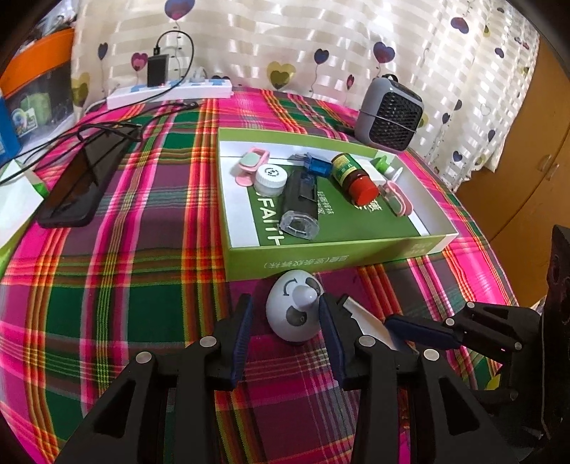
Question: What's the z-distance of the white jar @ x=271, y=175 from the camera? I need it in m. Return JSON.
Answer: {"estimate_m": 0.179}

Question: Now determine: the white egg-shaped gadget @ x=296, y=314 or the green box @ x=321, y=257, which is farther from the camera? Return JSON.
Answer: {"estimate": "green box"}

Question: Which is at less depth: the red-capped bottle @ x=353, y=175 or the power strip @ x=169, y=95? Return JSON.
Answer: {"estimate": "red-capped bottle"}

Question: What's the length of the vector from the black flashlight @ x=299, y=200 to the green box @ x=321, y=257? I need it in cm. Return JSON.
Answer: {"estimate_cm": 5.1}

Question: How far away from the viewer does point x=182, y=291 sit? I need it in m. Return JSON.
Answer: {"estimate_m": 0.123}

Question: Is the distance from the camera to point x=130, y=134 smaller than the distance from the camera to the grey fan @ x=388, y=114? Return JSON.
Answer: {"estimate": true}

